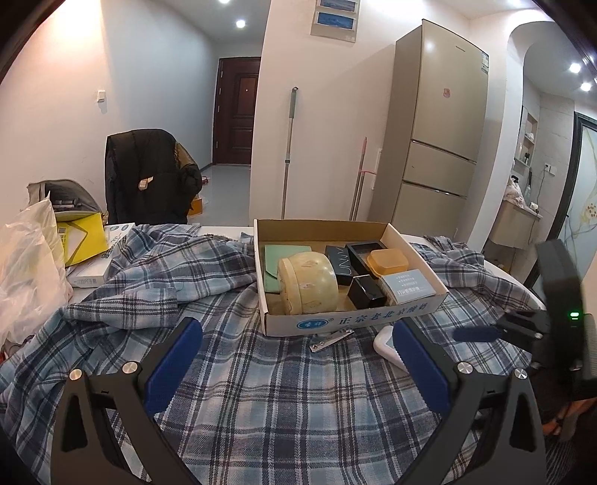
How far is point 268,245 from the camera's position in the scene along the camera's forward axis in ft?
1.12

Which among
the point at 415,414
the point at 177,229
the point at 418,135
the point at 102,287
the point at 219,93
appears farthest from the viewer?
the point at 219,93

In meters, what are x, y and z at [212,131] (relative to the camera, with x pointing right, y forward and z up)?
(-1.596, 3.648, 2.255)

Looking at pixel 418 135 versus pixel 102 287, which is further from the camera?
pixel 418 135

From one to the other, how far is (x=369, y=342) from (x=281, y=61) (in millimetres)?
1707

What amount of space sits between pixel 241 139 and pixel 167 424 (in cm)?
433.8

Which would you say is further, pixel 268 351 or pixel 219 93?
pixel 219 93

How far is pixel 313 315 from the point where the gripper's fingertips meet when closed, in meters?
0.08

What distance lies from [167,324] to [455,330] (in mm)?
305

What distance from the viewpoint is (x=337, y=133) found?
1.45 m

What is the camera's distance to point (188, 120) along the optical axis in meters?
2.62

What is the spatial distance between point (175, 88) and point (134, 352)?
123.05 inches

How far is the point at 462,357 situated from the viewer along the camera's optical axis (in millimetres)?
207

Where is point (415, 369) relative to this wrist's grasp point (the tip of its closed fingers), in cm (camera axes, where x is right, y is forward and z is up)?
(4.9, -5.3, -1.5)

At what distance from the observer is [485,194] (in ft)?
4.00

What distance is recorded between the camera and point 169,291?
0.22 m

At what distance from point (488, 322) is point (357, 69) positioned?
5.507 ft

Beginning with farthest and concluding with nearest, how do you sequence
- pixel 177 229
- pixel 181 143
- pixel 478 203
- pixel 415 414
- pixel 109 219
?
pixel 181 143
pixel 478 203
pixel 109 219
pixel 177 229
pixel 415 414

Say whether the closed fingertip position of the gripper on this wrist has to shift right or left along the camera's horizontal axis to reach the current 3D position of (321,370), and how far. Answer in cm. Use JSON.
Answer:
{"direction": "right", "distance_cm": 2.2}

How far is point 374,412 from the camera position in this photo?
159 millimetres

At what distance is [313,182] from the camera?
164.4cm

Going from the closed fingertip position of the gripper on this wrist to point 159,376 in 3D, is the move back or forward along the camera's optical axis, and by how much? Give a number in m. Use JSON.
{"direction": "back", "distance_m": 0.069}

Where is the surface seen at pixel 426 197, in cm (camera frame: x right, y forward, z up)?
(77.1, 120.2, 33.0)

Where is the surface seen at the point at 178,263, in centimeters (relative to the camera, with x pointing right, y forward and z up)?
(-15.6, 27.0, -1.6)

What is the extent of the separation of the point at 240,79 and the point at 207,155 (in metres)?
1.54

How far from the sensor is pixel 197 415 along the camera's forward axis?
0.14m
